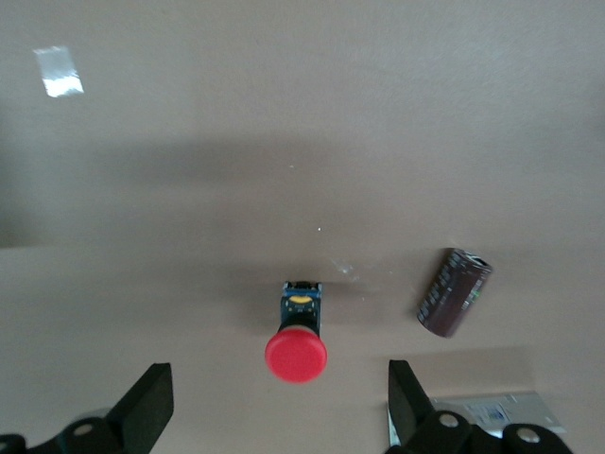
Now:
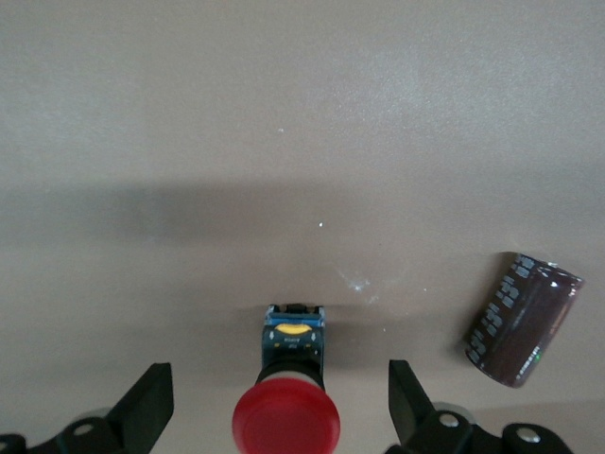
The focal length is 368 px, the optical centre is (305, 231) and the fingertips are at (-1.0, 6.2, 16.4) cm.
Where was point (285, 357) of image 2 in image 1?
[295, 317]
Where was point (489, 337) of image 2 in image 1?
[431, 305]
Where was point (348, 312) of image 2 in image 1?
[338, 287]
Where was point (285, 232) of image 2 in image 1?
[295, 233]
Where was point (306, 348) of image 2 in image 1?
[308, 312]
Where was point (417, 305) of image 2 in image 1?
[385, 282]
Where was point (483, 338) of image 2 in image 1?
[428, 305]
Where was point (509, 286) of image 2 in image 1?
[445, 271]
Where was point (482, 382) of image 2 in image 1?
[425, 334]
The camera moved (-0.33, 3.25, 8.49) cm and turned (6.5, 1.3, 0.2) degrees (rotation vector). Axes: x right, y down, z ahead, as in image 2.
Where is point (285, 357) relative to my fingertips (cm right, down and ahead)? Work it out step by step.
Same point in image 1: (295, 317)
Lens distortion: small
Corrected for the turn = (295, 317) rotated by (-6.5, -1.3, -0.2) degrees = (287, 363)
Shift in y = 363 - 357 = 6 px, too small to triangulate
Depth by eye ≈ 15.6 cm
Right of the camera = (x - centre x) · depth / focal length = (285 - 305) · 15.6 / 368 = -0.8 cm
Down from the camera = (y - centre y) · depth / focal length = (357 - 231) · 15.6 / 368 = 5.3 cm
From the fingertips = (right, down, depth) - fingertips = (-0.8, 5.3, 15.6) - (-1.0, 6.2, 16.4) = (0.2, -0.9, -0.8) cm
Is that point where the fingertips would close? yes
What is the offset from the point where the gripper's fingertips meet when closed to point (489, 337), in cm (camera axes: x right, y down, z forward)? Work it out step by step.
Same point in image 1: (431, 305)
Lens distortion: small
Corrected for the turn = (431, 305) rotated by (-6.5, -1.3, -0.2) degrees = (426, 348)
Shift in x = 426 - 489 = -63 px
Pixels from centre = 426 - 305 = 121 px
Depth = (focal length · move right - pixels from centre · move ahead) / shift = (368 · (-0.33) - 121 · 8.49) / (-63) = (-121.44 - 1027.29) / (-63) = -1148.73 / (-63) = 18.2 cm
Right of the camera = (x - centre x) · depth / focal length = (489 - 305) · 18.2 / 368 = 9.1 cm
Down from the camera = (y - centre y) · depth / focal length = (337 - 231) · 18.2 / 368 = 5.2 cm
From the fingertips = (right, down, depth) - fingertips = (9.1, 5.2, 18.2) - (-1.0, 6.2, 16.4) = (10.1, -1.0, 1.8) cm
Is that point where the fingertips would close? no
